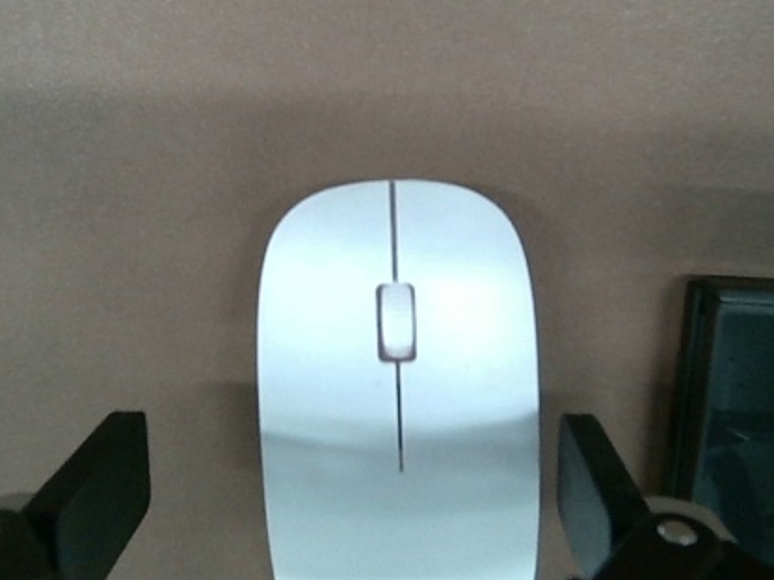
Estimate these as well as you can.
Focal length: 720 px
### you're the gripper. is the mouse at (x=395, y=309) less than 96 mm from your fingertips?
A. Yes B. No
A

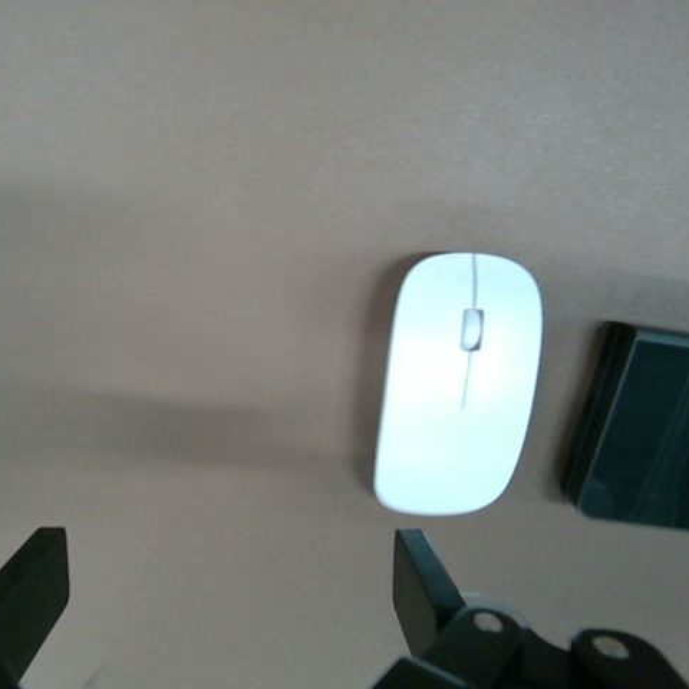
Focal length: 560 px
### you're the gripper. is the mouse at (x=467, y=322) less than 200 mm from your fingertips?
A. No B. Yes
B

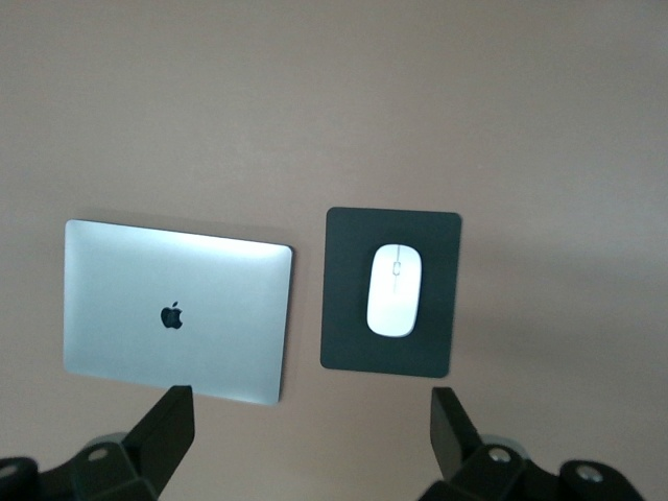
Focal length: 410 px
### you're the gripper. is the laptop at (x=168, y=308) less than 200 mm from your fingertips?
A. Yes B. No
B

